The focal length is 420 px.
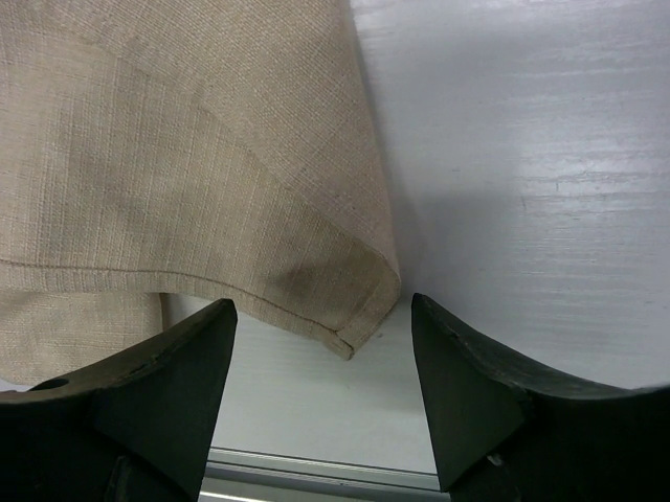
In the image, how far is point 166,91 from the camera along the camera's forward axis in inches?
5.47

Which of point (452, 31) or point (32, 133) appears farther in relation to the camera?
point (32, 133)

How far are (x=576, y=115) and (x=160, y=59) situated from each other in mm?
129

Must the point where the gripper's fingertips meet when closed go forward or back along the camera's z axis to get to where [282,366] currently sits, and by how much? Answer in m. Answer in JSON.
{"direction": "forward", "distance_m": 0.036}

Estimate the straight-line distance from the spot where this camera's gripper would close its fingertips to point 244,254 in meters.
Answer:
0.038

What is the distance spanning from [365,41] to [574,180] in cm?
7.5

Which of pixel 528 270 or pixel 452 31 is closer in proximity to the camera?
pixel 452 31

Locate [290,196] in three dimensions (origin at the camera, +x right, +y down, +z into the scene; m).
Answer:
(-0.017, -0.021, 0.147)

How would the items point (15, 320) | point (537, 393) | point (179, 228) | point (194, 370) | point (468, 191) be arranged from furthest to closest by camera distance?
1. point (15, 320)
2. point (179, 228)
3. point (468, 191)
4. point (194, 370)
5. point (537, 393)

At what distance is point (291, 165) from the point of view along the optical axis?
0.137 meters

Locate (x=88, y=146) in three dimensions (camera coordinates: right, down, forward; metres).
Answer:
(-0.087, -0.038, 0.143)

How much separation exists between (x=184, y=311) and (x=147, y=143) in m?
0.075

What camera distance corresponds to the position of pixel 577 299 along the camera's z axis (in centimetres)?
14.0

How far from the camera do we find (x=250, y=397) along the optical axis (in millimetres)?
198

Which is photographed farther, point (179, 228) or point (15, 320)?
point (15, 320)

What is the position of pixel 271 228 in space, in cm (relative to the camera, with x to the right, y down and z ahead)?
(-2.4, -0.9, 15.4)

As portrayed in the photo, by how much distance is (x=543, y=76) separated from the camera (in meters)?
0.115

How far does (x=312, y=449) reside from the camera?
0.204m

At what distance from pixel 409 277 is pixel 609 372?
0.080 meters

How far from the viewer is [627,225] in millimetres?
126

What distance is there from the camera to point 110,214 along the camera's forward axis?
152 mm

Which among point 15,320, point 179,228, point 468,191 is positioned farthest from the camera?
point 15,320

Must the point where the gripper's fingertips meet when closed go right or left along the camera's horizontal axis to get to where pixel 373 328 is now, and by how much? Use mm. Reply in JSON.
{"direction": "right", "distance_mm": 19}

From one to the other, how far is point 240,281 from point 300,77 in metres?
0.082

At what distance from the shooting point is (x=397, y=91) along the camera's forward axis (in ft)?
0.411

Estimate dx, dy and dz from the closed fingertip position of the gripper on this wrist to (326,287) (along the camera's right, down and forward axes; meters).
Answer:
(0.001, -0.007, 0.009)
